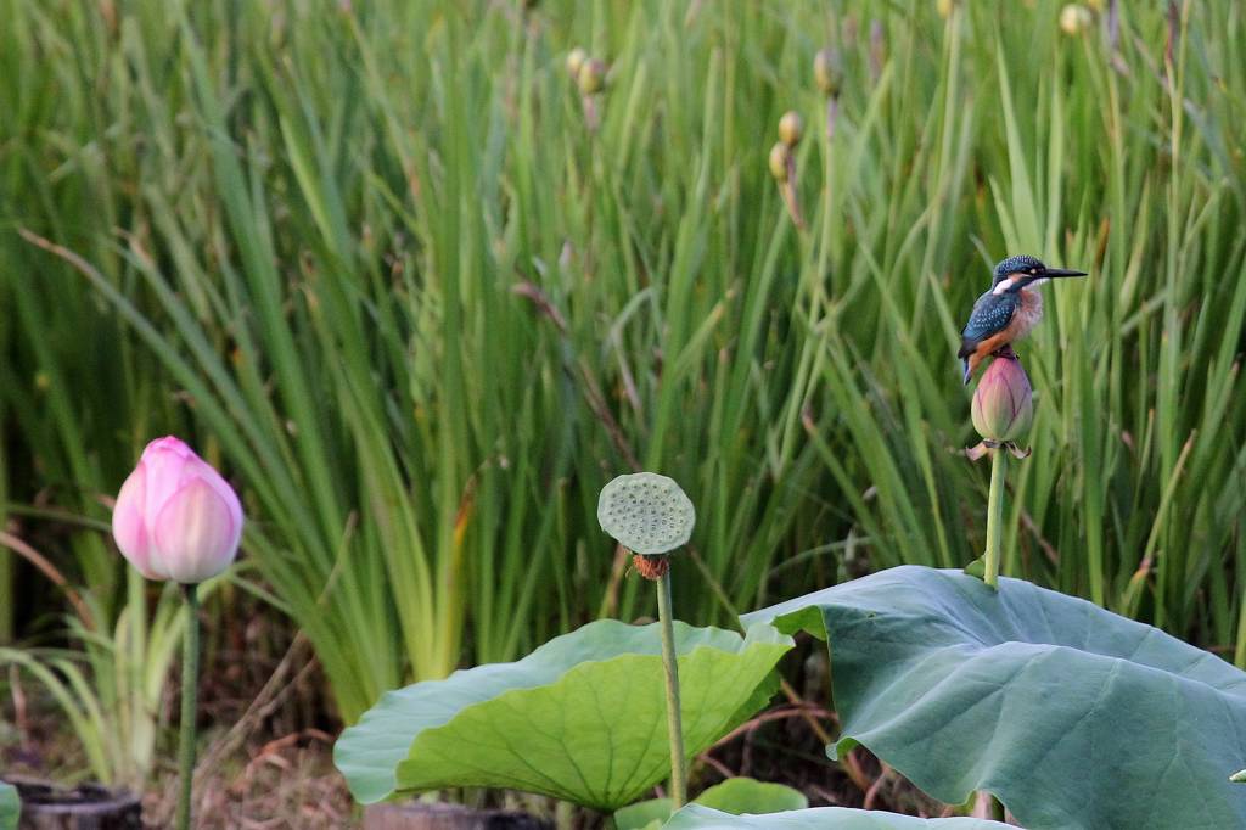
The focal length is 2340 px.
more remote of the large lotus leaf at (562, 717) and the lotus stem at (673, 695) ... The large lotus leaf
the lotus seed pod at (645, 512) z-depth ... 177 centimetres
the kingfisher at (1005, 309) distance to camera ... 200 centimetres
